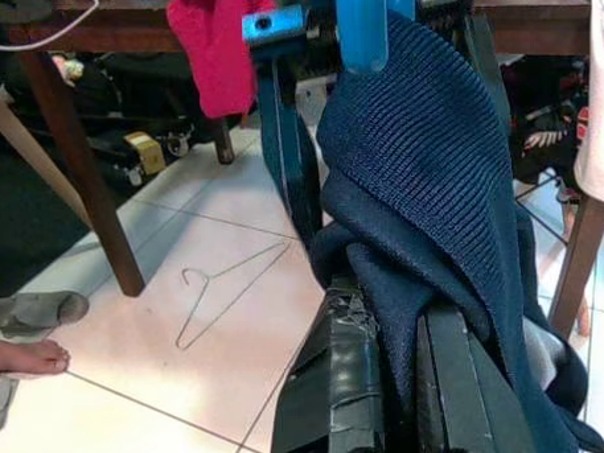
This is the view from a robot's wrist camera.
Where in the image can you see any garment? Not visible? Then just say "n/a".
(431,168)
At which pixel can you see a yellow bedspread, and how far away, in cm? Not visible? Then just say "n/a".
n/a
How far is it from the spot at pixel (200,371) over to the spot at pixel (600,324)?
around 79.6 centimeters
